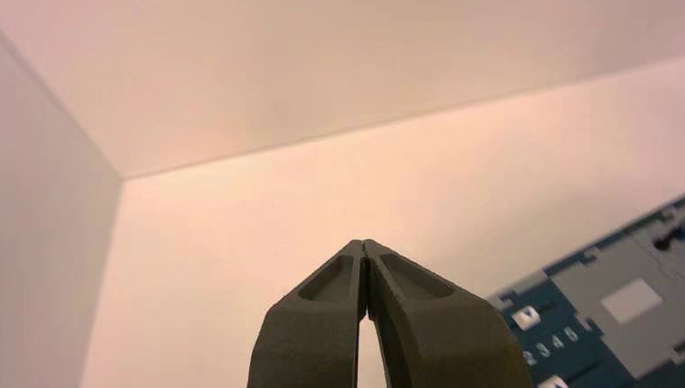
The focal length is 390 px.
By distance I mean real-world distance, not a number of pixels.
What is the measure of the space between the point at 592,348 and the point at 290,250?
0.340 meters

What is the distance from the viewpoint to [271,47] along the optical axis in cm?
49.8

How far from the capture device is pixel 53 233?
460mm

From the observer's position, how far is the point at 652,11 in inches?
21.98

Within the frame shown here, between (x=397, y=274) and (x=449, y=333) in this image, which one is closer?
(x=449, y=333)

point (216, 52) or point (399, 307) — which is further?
point (216, 52)

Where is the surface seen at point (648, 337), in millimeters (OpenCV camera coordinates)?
(262, 123, 334)

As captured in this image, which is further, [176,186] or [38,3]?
[176,186]

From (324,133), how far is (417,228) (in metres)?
0.227

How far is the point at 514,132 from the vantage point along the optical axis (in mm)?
579

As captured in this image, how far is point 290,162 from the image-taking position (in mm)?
600

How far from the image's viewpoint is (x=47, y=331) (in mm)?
425

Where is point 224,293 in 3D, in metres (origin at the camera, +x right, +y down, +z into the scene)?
(-0.150, 0.127, 0.493)

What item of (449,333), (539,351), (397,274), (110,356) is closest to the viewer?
(449,333)

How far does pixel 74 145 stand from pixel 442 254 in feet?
1.686

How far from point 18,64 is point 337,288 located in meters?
0.550

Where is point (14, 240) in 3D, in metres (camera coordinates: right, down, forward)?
(-0.349, 0.050, 0.407)

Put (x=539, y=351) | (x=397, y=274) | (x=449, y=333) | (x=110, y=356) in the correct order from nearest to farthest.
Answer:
1. (x=449, y=333)
2. (x=397, y=274)
3. (x=539, y=351)
4. (x=110, y=356)

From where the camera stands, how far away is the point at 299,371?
0.069 metres

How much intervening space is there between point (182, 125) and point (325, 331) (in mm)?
561

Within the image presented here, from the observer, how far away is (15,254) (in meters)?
0.405

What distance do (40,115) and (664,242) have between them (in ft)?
2.337

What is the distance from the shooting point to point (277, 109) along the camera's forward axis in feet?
1.897
